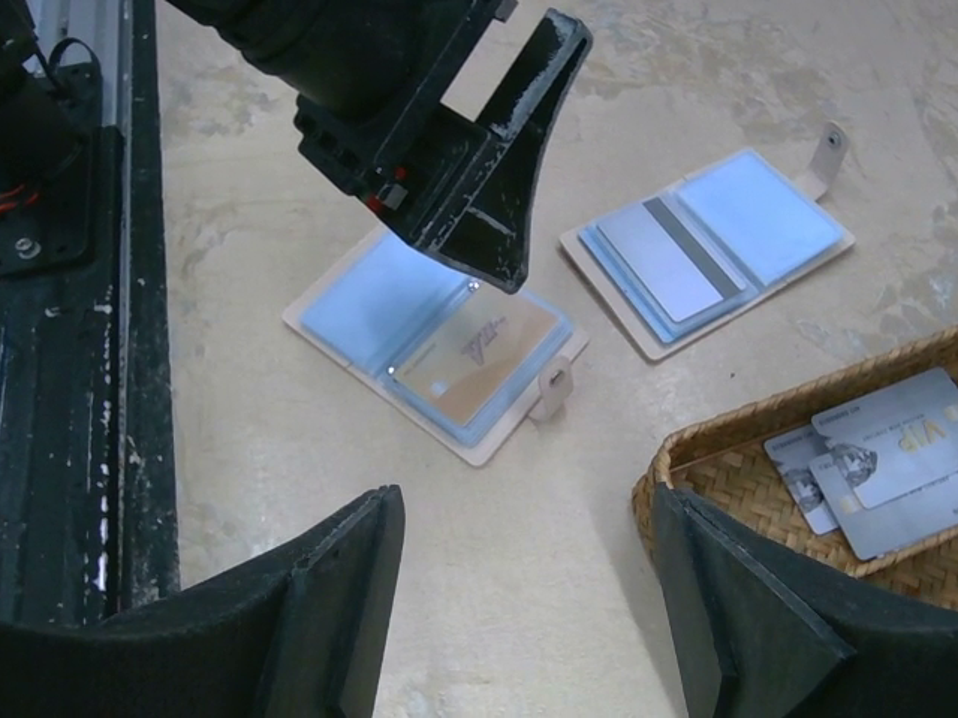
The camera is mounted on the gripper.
Compared with the jaws, the gold card at (x=484, y=343) is off to the left.
Along where the gripper points, the separation between its tips and the gold card at (x=484, y=343) is 0.21m.
